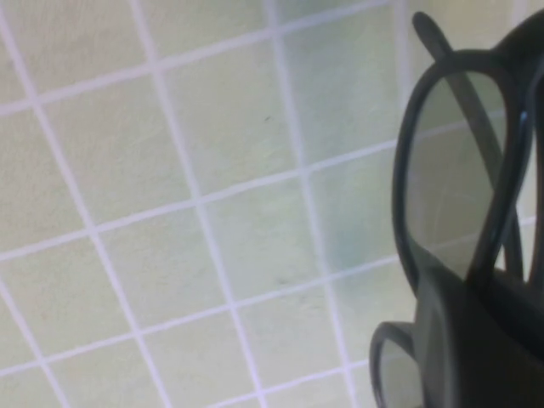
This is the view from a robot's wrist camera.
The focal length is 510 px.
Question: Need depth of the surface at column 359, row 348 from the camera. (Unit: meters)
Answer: 0.220 meters from the camera.

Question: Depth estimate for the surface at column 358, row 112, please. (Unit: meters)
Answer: It's roughly 0.174 meters from the lens.

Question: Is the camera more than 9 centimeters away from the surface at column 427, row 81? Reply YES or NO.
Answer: YES

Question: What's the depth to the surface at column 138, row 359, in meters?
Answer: I'd say 0.209 meters.

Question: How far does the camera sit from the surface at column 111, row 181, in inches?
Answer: 6.9 inches or so.

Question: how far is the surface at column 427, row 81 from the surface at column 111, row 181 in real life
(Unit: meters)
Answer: About 0.111 meters apart.

